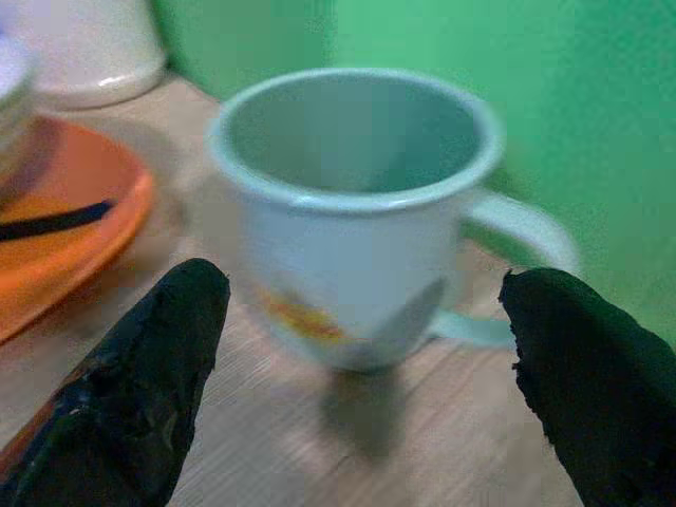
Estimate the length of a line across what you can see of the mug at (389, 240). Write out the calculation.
Physical size ≈ 11.6 cm
Endpoints: (287, 74), (449, 337)
Apparent size = √((449 - 287)² + (337 - 74)²) = 309 px
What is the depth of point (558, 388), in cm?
8.0
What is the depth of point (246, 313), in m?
0.17
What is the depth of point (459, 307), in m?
0.17
